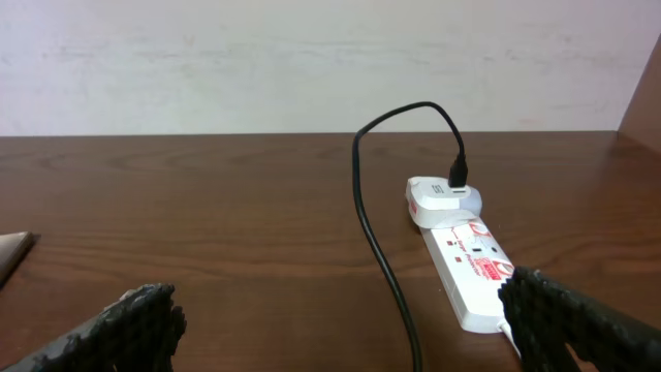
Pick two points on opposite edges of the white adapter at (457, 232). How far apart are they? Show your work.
Actual size: about 15.5 cm
Edges: (433, 178), (502, 331)
Size in pixels = sqrt((502 - 433)^2 + (331 - 178)^2) = 168 px
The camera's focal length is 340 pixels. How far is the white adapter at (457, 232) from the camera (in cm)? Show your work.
Depth = focal length * actual size / size in pixels = 340 * 15.5 / 168 = 31.4 cm
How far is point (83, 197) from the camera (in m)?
0.438
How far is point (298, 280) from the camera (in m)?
0.319
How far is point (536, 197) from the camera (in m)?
0.436
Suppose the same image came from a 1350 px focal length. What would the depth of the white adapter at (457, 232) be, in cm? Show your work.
Depth = focal length * actual size / size in pixels = 1350 * 15.5 / 168 = 124.6 cm
